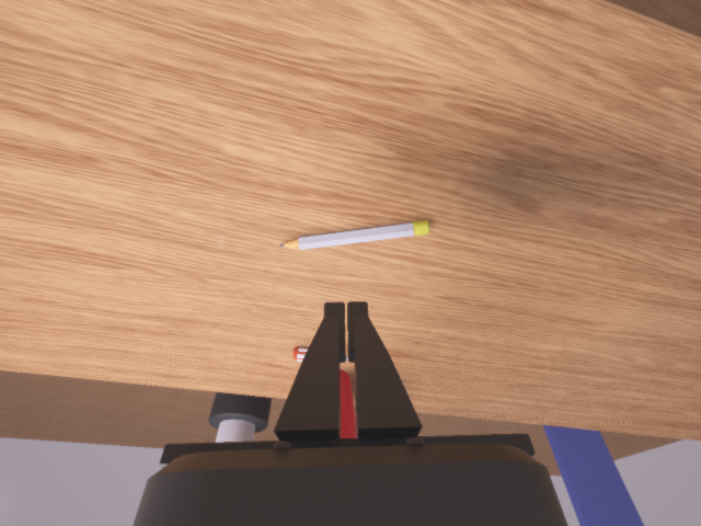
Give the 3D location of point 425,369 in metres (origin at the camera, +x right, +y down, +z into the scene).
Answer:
(0.095, 0.135, 0.420)

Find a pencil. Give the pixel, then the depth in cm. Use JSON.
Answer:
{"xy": [359, 235], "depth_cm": 24.3}

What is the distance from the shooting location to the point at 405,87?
0.582 feet

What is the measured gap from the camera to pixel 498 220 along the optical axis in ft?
0.800

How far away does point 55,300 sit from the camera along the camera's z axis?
1.038 feet

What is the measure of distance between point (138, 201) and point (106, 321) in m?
0.183

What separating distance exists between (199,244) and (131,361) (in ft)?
0.802

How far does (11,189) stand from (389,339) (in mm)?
334

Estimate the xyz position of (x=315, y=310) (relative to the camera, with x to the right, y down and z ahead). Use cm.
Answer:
(-3.4, 4.7, 32.7)

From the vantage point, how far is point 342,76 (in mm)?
174

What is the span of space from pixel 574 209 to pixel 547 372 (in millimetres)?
273

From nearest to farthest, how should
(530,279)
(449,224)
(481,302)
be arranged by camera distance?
(449,224), (530,279), (481,302)

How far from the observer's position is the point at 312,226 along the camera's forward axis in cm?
24.8

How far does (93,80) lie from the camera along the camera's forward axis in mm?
175

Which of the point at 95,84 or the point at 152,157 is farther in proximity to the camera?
the point at 152,157

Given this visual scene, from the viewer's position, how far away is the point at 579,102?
0.183 m

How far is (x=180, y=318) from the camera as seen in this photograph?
0.337 m

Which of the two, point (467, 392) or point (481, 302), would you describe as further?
point (467, 392)
